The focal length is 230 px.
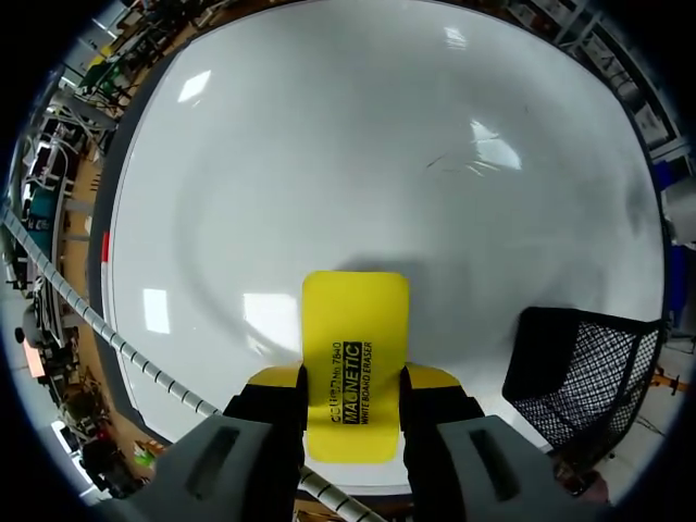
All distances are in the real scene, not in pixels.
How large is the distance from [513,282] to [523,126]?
136 mm

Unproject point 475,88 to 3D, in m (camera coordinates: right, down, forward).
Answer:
(0.105, -0.153, 0.131)

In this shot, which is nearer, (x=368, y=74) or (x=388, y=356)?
(x=388, y=356)

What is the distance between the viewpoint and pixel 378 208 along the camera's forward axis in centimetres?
13.4

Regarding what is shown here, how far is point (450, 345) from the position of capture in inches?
5.07

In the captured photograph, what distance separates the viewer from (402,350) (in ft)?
0.308

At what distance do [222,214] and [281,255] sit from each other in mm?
57

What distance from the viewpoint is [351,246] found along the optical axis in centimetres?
13.5

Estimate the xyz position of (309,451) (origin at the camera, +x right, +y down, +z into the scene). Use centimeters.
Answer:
(-2.3, 9.4, 8.7)

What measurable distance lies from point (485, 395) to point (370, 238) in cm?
13.8

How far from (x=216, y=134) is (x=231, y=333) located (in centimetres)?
16.2

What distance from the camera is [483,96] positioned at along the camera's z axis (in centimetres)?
13.1

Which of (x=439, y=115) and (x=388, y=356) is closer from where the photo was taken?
(x=388, y=356)

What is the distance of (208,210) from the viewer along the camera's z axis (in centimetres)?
14.3

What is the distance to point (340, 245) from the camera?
13.5cm

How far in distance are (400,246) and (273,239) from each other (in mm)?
79

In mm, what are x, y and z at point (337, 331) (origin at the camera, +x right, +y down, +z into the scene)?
(-7, 27, 94)

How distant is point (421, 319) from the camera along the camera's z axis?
0.429 feet

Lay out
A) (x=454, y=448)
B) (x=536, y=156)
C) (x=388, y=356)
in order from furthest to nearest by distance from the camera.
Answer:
(x=536, y=156), (x=388, y=356), (x=454, y=448)

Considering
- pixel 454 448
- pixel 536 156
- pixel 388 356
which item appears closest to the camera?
pixel 454 448

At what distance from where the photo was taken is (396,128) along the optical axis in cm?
13.5

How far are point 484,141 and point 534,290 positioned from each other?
0.114 meters
